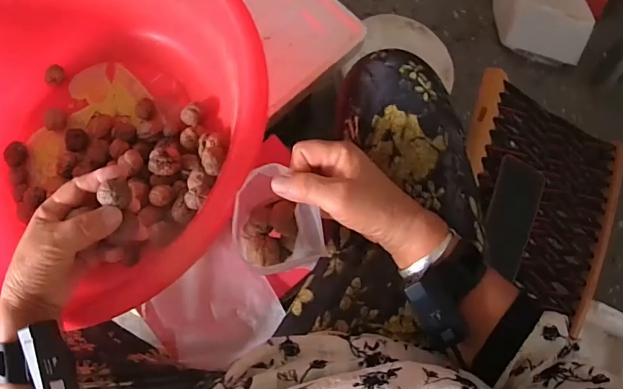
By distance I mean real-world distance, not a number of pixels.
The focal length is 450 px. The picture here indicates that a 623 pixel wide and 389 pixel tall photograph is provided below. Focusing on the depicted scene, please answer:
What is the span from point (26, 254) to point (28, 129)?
0.357 m

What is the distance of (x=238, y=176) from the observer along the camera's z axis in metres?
0.406

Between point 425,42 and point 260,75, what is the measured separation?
0.523 meters

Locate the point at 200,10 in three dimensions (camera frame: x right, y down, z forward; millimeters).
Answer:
(-128, -228, 511)

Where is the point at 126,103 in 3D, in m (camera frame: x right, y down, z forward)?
(-0.260, -0.132, 0.597)

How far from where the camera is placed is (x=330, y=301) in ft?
1.450

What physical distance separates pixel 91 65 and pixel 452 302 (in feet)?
1.910

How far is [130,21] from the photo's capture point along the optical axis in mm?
569

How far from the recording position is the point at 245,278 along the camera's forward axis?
21.13 inches

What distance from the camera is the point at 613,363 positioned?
678mm

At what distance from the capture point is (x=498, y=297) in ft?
1.212

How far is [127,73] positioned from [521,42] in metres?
0.804

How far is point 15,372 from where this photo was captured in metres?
0.285

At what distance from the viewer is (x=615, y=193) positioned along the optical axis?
0.597 meters

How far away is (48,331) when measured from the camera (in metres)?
0.286

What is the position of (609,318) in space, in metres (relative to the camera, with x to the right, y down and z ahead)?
(0.491, 0.188, 0.591)

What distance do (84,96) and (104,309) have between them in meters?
0.374

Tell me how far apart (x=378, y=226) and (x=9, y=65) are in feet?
1.822
